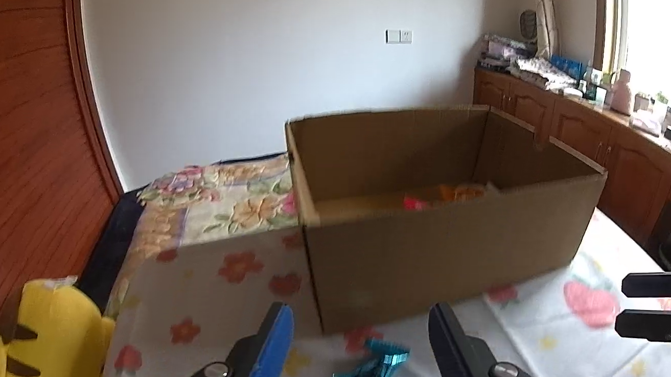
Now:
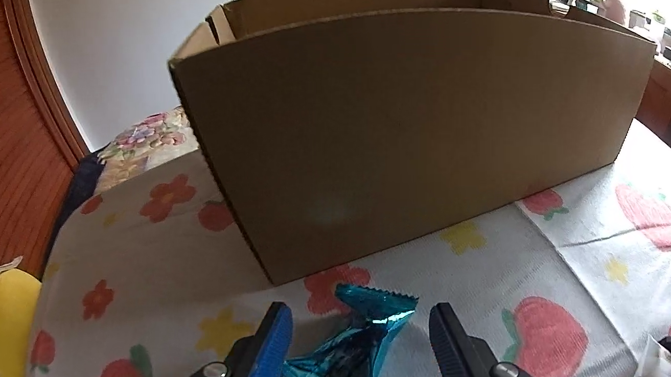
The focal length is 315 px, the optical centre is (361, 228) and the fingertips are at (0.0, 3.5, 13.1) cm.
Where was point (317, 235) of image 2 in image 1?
[357, 309]
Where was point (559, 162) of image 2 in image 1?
[518, 268]
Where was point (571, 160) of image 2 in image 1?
[529, 266]
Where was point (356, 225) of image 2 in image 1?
[378, 305]
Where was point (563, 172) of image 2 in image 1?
[521, 275]
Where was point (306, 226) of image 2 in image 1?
[352, 304]
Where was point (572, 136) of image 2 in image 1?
[525, 253]
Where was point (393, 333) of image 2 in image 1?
[394, 368]
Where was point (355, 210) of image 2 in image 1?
[376, 299]
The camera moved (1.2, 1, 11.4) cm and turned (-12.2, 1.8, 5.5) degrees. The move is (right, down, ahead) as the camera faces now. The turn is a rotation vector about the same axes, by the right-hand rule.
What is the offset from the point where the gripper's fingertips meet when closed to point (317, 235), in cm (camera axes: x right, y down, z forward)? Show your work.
In image 1: (357, 309)
Lens distortion: small
With the camera's turn undone = (357, 309) rotated by (12.2, -1.8, -5.5) degrees = (352, 241)
Shift in x = 352 - 317 = 35 px
Pixels from centre = 352 - 361 = -9 px
Depth = (focal length * move right - pixels from centre * move ahead) / shift = (315 * 1.2 - (-9) * 11.4) / 35 = (378 - (-102.6)) / 35 = 480.6 / 35 = 13.7 cm
Right of the camera = (x - centre x) * depth / focal length = (317 - 361) * 13.7 / 315 = -1.9 cm
Down from the camera = (y - centre y) * depth / focal length = (235 - 228) * 13.7 / 315 = 0.3 cm
Offset = (right, down, depth) - fingertips = (-1.9, 0.3, 13.7) - (0.0, 3.5, 13.1) = (-1.9, -3.2, 0.6) cm
Would closing now pinch that exact spot? no
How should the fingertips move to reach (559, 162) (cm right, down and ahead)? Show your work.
In image 1: (518, 268)
Lens distortion: too large to triangulate
Depth by eye ~ 17.6 cm
Right of the camera ~ 13.2 cm
Down from the camera ~ -4.4 cm
Offset = (right, down, depth) - fingertips = (13.2, -4.4, 17.6) - (0.0, 3.5, 13.1) = (13.2, -7.9, 4.5) cm
Would closing now pinch that exact spot? no
